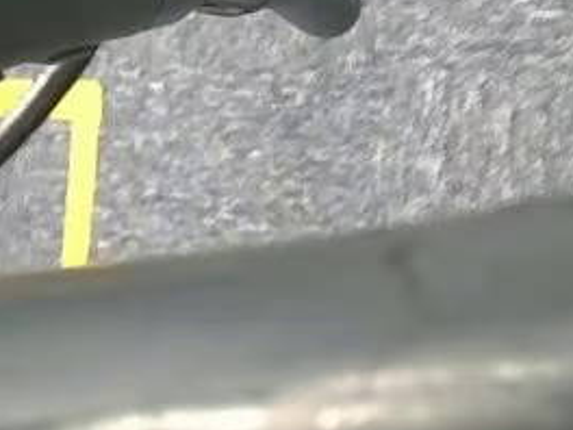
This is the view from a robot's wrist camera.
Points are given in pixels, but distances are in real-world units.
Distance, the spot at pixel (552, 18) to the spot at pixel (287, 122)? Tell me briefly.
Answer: About 11.9 centimetres apart.
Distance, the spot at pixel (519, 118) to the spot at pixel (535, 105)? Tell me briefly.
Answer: About 0.7 centimetres apart.
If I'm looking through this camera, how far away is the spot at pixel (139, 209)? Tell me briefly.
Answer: Estimated at 44.0 centimetres.
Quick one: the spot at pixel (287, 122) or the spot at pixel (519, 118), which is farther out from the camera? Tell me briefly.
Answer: Probably the spot at pixel (287, 122).
